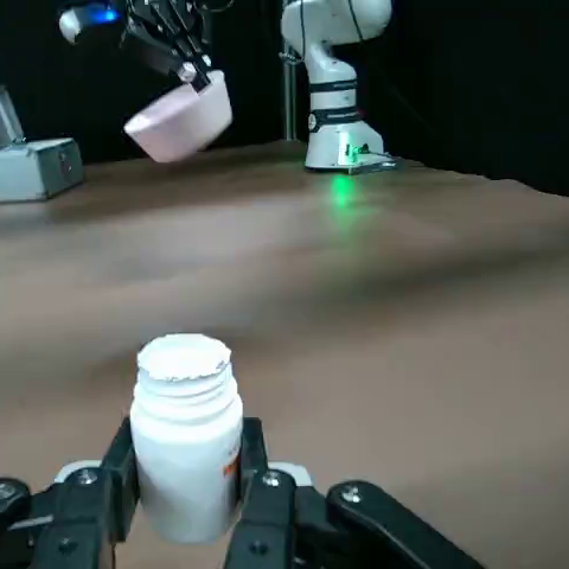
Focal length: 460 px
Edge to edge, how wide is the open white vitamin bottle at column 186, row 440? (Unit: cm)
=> 3.0 cm.
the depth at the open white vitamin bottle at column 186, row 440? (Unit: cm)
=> 12.2 cm.
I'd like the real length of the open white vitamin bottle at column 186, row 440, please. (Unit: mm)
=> 60 mm.
